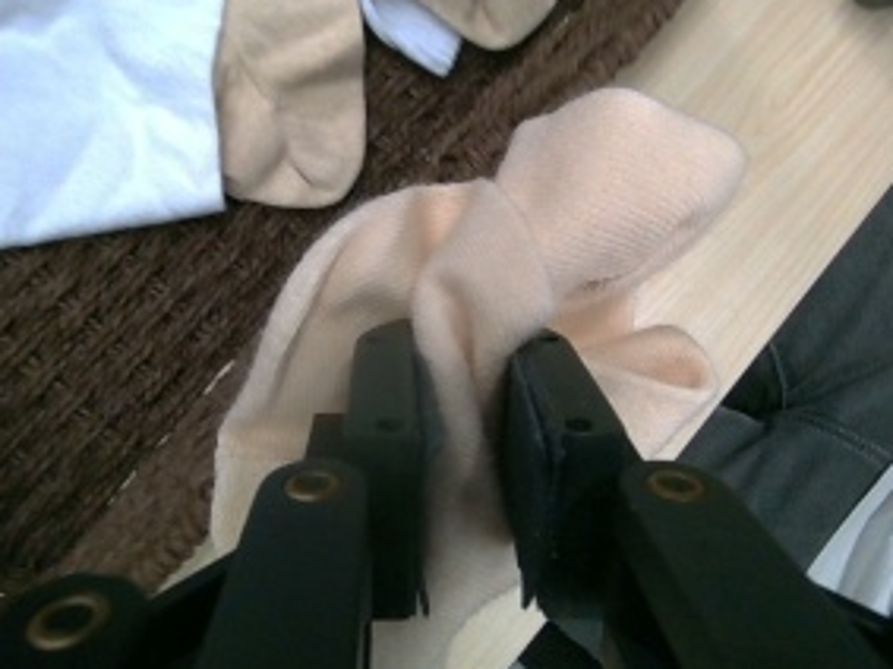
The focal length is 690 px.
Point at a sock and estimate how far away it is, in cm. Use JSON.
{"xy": [291, 42], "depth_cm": 24.6}
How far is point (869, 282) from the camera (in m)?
0.434
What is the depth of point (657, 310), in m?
0.307
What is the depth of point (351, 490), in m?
0.071
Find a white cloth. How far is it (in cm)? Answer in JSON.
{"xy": [77, 156], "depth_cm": 23.4}
